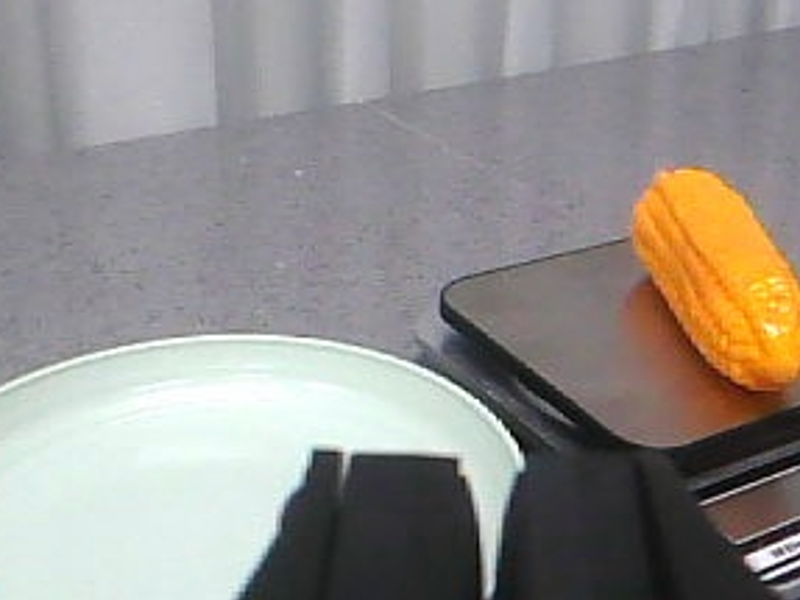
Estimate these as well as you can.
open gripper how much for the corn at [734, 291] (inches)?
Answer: It's about 1.7 inches across.
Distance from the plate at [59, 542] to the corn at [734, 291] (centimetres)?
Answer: Roughly 23.3 centimetres in a straight line.
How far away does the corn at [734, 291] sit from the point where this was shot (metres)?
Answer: 0.461 metres or so.
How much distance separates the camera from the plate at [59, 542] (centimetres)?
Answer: I'd say 43.3 centimetres.
